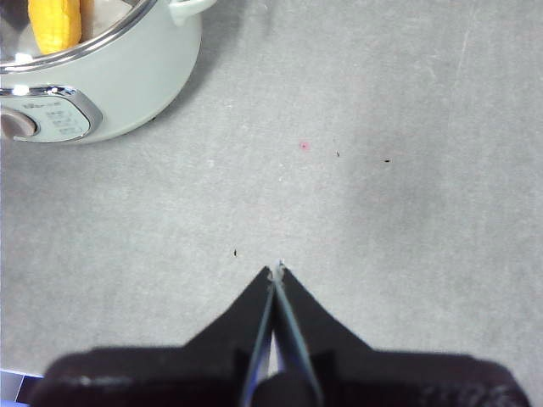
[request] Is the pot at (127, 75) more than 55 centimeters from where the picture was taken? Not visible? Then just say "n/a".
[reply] no
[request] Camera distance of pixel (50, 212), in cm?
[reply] approximately 36.8 centimeters
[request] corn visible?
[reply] yes
